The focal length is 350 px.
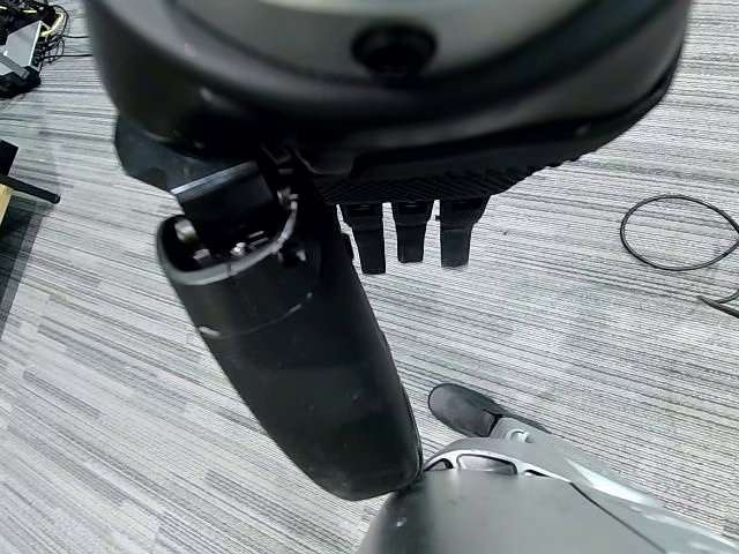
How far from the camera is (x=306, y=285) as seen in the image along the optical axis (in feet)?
0.218

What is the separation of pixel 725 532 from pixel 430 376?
453mm

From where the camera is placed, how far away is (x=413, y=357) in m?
0.619

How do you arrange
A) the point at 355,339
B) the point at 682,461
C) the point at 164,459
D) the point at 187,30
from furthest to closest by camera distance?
1. the point at 164,459
2. the point at 682,461
3. the point at 355,339
4. the point at 187,30

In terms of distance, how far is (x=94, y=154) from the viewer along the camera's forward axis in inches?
41.76

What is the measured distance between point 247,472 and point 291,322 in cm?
74.1

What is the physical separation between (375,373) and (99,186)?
1.254m

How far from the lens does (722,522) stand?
470mm

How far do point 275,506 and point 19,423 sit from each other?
823mm

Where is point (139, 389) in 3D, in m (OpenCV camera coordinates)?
(-0.526, 0.237, 0.801)

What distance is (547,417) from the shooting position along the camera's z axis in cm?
55.0

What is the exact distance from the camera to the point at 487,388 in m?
0.580

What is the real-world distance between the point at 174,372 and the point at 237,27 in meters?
0.874

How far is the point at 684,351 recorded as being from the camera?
1.697ft

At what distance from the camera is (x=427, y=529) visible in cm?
9.2

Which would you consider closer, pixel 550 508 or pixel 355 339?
pixel 355 339

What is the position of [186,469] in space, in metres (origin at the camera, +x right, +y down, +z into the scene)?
(-0.376, 0.378, 0.721)

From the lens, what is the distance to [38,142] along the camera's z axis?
1.208m

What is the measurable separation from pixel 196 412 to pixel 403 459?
76.8cm

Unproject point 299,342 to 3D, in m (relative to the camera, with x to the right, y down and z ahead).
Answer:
(-0.014, 0.011, 0.071)

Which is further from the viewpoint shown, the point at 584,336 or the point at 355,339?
the point at 584,336

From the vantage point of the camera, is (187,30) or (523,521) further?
(523,521)

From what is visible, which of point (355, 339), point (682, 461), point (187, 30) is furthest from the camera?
point (682, 461)
